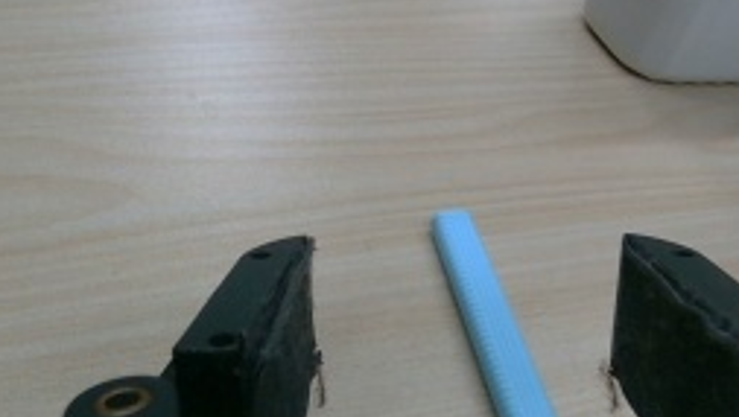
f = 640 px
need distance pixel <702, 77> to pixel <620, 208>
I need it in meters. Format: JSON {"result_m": 0.092}
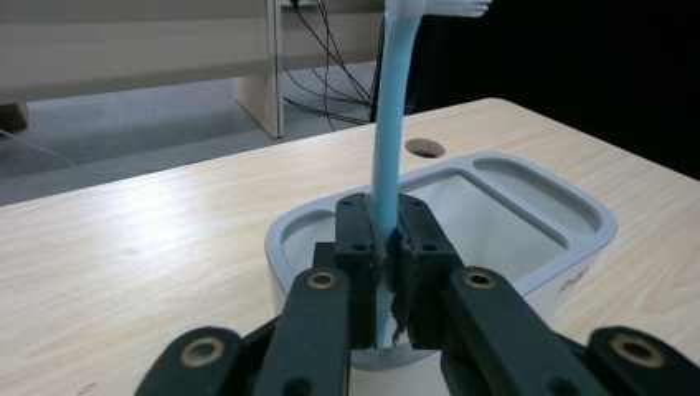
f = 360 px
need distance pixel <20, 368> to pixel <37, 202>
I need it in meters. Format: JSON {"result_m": 0.172}
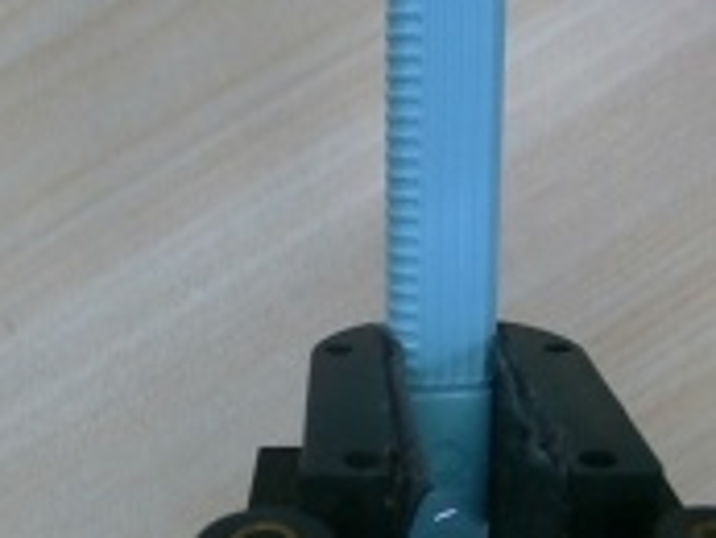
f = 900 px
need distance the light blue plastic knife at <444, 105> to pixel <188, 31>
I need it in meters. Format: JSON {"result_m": 0.109}
